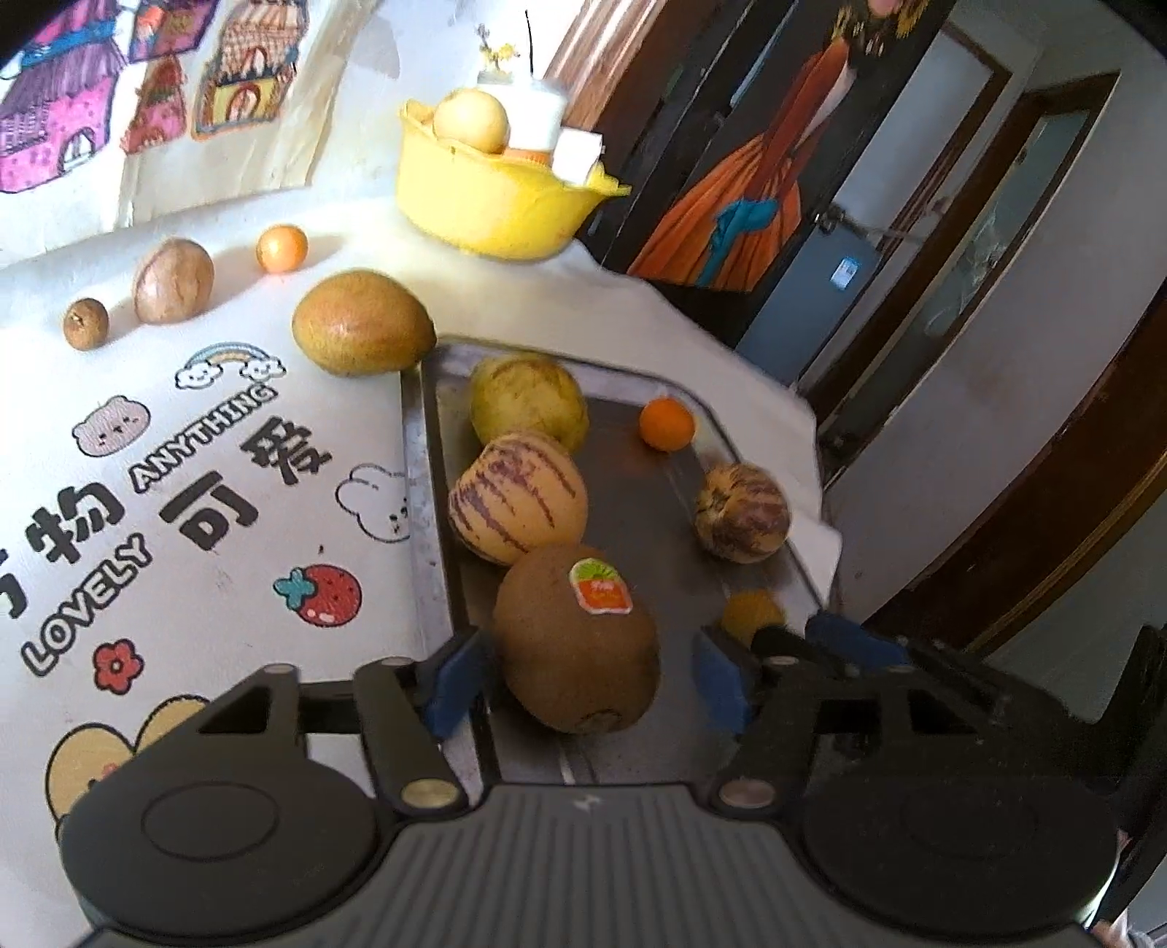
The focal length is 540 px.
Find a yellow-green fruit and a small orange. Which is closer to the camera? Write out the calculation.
Yellow-green fruit: pixel (526, 400), depth ≈ 22.6 cm
Small orange: pixel (664, 425), depth ≈ 30.9 cm
Compare the depths: 22.6 < 30.9
Closer: yellow-green fruit
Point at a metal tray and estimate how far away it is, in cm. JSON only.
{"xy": [427, 468], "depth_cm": 21.6}
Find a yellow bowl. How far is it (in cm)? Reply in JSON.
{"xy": [487, 202], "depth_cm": 36.0}
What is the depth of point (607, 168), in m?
0.61
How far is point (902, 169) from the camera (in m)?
1.67
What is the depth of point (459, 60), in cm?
37.7
